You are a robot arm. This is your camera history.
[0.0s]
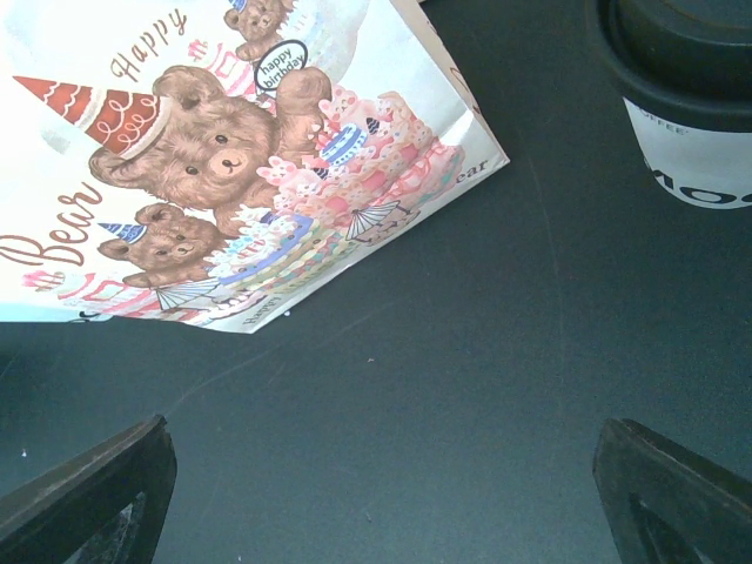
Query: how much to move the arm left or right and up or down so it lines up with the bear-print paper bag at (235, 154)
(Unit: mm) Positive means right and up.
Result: -55, +40
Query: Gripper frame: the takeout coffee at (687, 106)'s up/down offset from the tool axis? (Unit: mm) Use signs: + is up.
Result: +62
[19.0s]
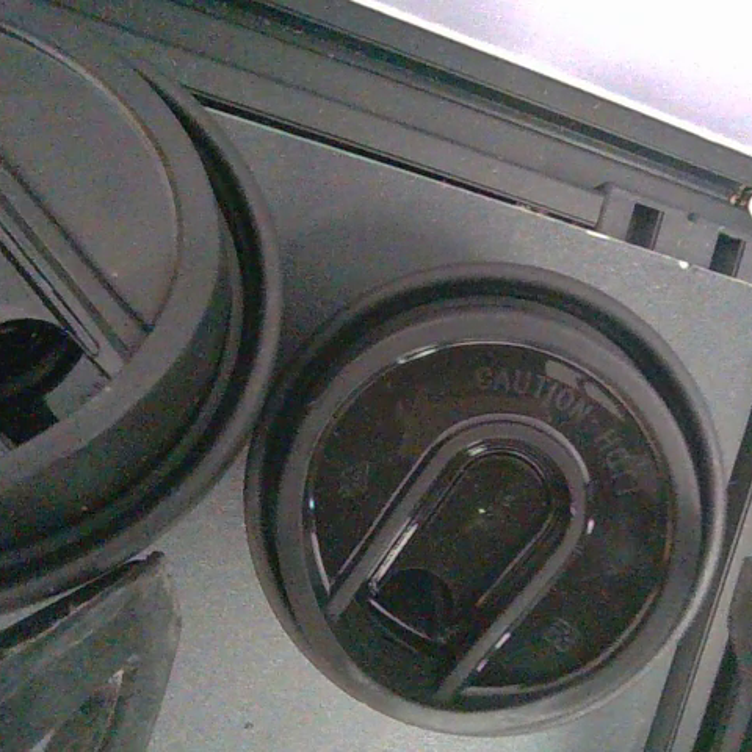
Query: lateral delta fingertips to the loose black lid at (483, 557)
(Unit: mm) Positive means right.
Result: +5
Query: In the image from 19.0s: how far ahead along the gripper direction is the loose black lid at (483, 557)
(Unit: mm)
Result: 10
